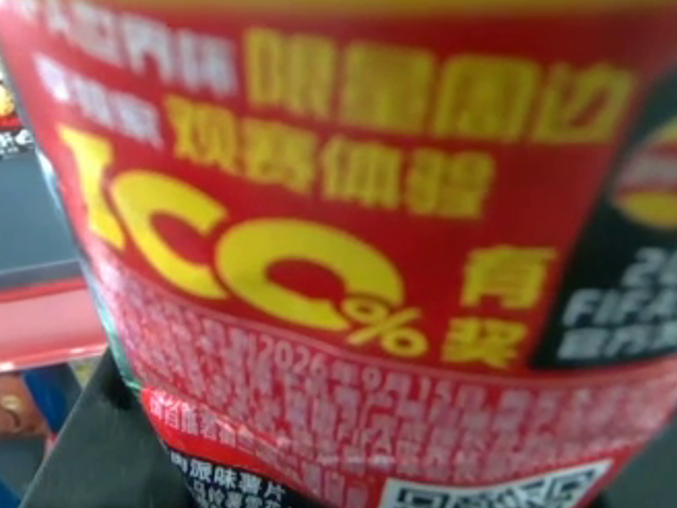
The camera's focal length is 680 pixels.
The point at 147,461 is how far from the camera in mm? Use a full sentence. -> In this image, the depth of the point at 147,461 is roughly 74 millimeters.
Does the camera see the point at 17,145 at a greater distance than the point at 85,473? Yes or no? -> Yes.
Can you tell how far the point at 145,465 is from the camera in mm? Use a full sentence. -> The range from the camera to the point at 145,465 is 74 millimeters.
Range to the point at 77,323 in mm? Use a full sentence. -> The distance from the camera to the point at 77,323 is 298 millimeters.
